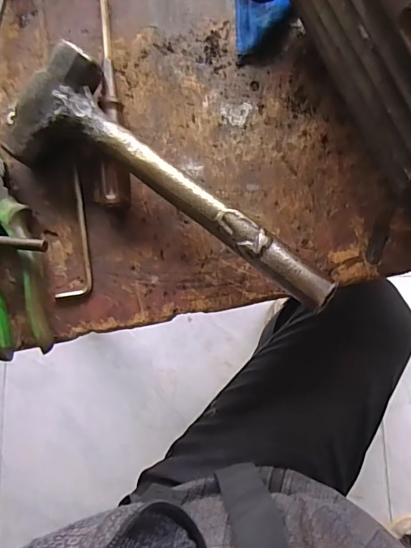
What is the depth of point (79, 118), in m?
0.324
